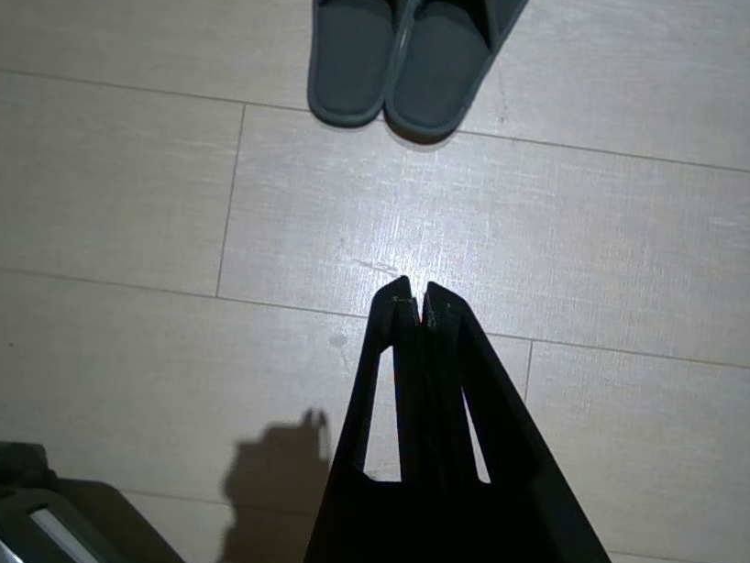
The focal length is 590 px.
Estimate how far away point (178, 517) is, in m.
0.571
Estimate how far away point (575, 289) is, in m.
0.590
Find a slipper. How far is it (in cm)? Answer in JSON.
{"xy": [462, 19], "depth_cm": 57.8}
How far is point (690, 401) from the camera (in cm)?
58.8
